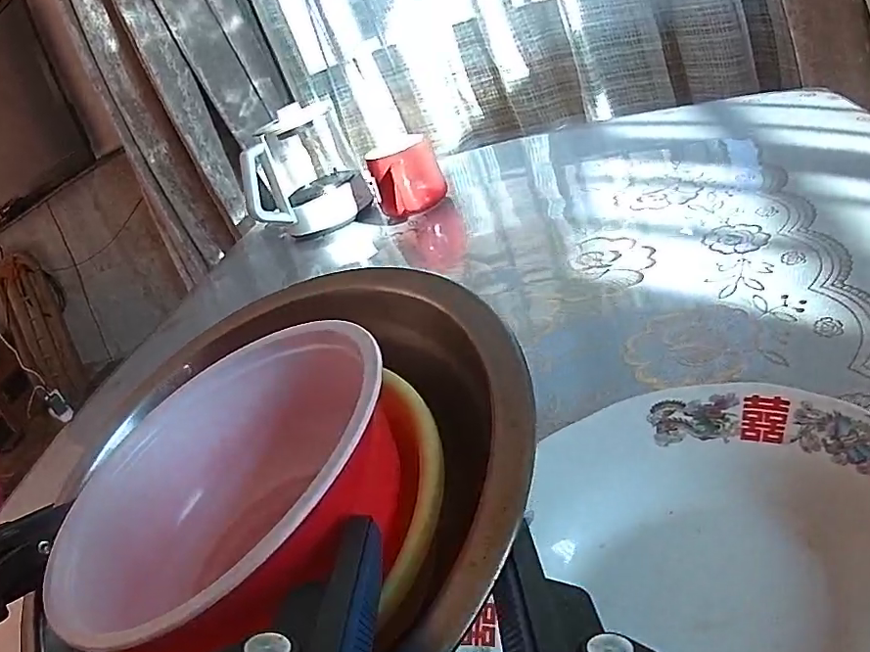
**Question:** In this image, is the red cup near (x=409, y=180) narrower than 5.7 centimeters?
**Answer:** no

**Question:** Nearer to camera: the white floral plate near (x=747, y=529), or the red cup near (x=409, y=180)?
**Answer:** white floral plate

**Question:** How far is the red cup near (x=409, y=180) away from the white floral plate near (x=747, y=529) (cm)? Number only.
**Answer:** 58.1

